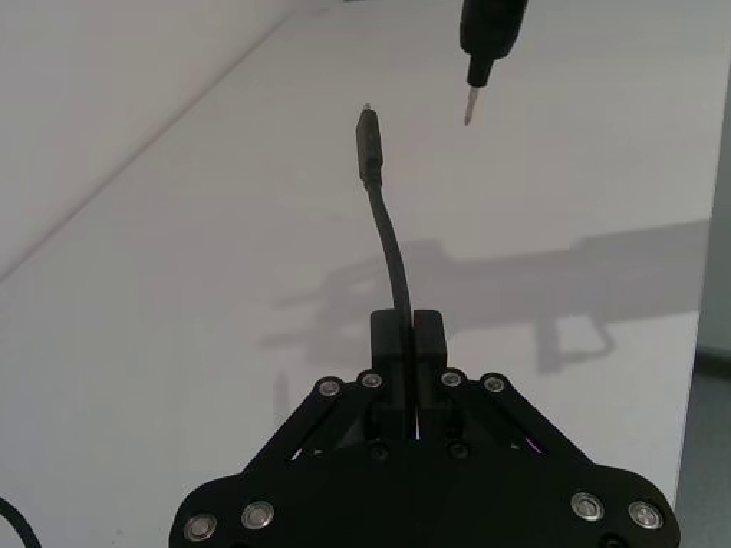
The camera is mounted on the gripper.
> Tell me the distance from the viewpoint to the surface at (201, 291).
43.7 centimeters
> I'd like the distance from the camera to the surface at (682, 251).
35.2 centimeters
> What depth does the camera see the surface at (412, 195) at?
46.9 centimeters
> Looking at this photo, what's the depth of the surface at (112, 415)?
35.8 centimeters
